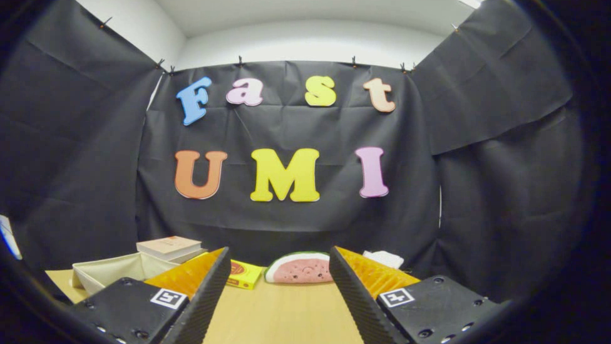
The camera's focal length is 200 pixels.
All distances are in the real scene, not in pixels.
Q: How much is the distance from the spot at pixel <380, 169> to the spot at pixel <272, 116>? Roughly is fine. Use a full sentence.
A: The spot at pixel <380, 169> and the spot at pixel <272, 116> sit about 716 mm from each other.
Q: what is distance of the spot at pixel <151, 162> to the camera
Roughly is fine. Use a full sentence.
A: The scene depth at the spot at pixel <151, 162> is 994 mm.
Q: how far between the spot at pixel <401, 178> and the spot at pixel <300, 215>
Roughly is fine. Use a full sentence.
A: A string stretched from the spot at pixel <401, 178> to the spot at pixel <300, 215> would measure 624 mm.
